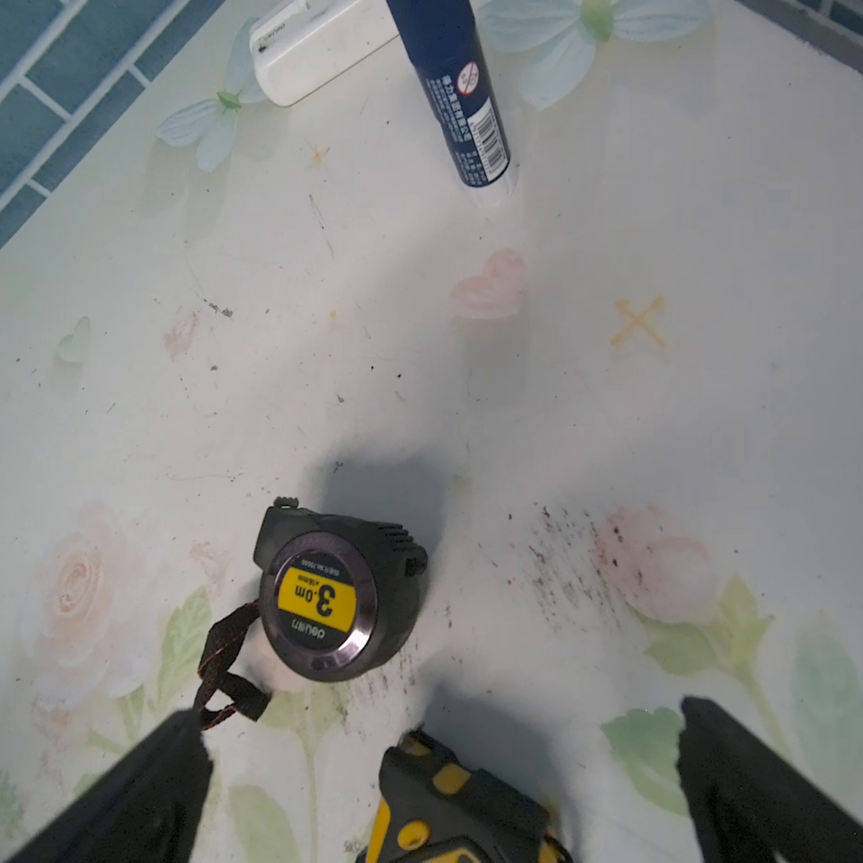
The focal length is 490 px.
> gripper to the tape measure at <344, 567>: go left or go right? Format: JSON
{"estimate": "left"}
> Along the approach axis only, how far from the fingertips to the tape measure at <344, 567> in inches? Format: JSON
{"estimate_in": 3.1}
